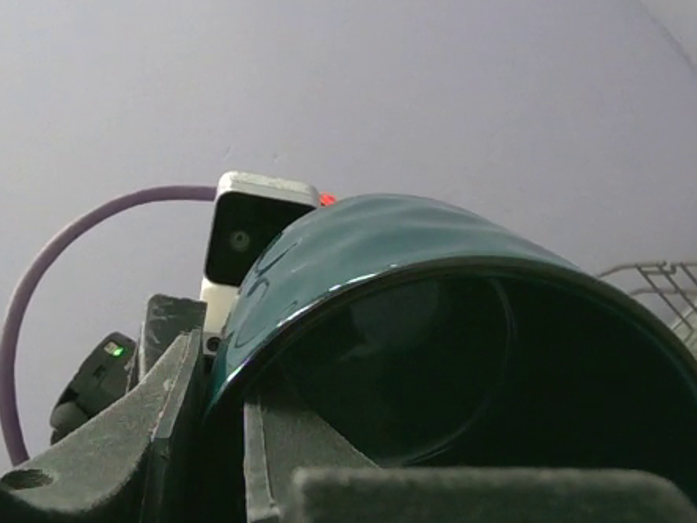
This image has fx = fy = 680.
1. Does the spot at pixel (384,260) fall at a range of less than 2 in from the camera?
no
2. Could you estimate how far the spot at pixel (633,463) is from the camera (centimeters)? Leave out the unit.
14.3
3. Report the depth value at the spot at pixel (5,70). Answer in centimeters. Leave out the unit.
65.9
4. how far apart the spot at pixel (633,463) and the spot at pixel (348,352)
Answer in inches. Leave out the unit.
2.6
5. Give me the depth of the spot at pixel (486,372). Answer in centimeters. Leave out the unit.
17.7
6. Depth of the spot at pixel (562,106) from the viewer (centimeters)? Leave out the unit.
79.7
